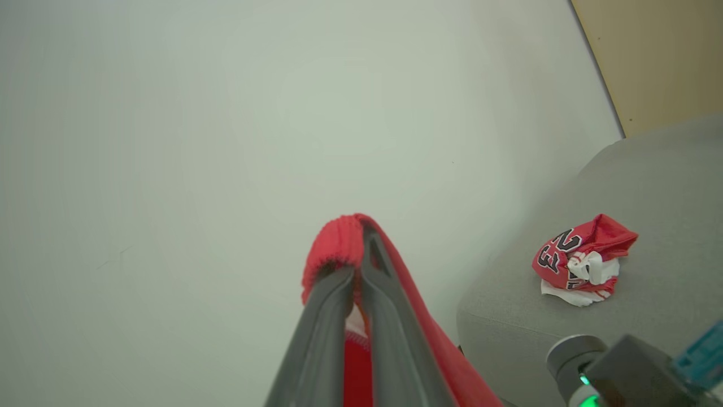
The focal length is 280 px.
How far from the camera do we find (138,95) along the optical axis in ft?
2.19

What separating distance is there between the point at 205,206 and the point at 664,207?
1101mm

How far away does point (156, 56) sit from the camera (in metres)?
0.69

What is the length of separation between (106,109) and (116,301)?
1.526 feet

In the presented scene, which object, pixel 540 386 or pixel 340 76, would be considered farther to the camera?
pixel 340 76

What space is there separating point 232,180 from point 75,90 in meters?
0.41

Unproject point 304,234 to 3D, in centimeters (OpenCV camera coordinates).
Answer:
(-16.7, 5.3, 81.5)

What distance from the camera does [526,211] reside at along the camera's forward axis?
1.21 meters

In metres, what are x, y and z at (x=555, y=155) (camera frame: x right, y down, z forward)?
(0.946, -0.301, 1.313)

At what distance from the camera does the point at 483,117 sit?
1.13 m

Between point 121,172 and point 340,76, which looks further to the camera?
point 340,76

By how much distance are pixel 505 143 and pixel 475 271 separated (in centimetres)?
57.0

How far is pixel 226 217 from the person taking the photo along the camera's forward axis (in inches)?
28.98

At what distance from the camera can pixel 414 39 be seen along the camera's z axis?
101.1 centimetres

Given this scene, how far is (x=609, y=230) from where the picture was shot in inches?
18.16

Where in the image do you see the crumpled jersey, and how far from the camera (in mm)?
[582, 259], 469 mm

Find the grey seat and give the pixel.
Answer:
(666, 204)

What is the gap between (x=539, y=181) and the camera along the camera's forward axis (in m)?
1.26

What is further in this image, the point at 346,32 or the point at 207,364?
the point at 346,32
